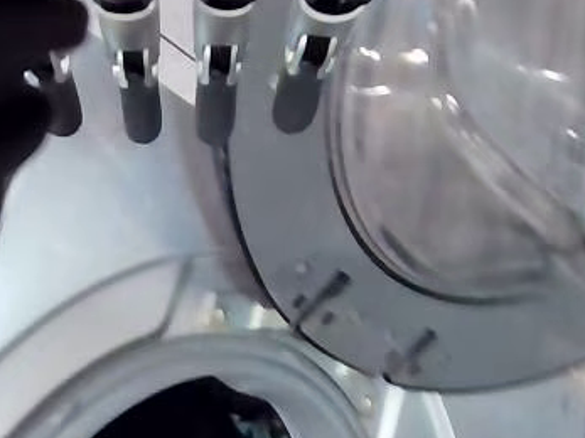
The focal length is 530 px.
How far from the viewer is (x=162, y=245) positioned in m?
0.327

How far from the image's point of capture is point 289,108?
0.601ft

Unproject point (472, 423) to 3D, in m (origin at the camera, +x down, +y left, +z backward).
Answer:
(0.167, -0.144, -0.450)

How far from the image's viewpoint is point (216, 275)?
13.22 inches

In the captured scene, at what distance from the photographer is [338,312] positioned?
325 mm

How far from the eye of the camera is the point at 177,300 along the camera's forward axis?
316 millimetres

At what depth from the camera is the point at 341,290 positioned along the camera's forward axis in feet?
1.057

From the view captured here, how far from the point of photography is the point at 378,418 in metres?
0.414

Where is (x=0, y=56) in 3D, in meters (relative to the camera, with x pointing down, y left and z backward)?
(-0.018, 0.032, -0.055)

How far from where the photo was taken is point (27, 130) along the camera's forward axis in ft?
0.205

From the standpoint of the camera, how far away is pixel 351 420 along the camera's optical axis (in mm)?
399

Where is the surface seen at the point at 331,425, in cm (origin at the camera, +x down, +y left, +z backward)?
(15.4, -2.8, -39.4)
